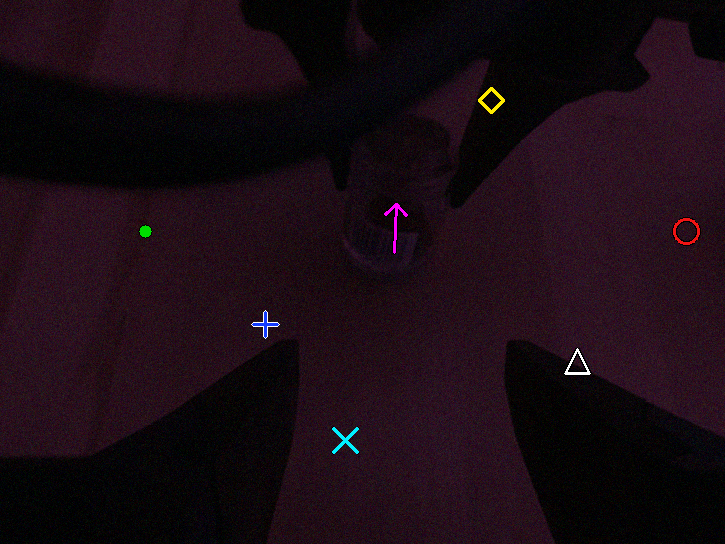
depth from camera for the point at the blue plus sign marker Roughly 20.6 centimetres.
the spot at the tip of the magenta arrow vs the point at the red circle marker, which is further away The point at the red circle marker is more distant.
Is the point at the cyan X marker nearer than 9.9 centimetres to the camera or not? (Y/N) N
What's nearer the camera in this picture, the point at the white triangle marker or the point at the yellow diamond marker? Pretty sure it's the point at the yellow diamond marker.
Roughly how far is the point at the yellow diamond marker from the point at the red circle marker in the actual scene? I get 14.6 centimetres.
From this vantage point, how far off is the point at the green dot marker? Maybe 22.0 centimetres.
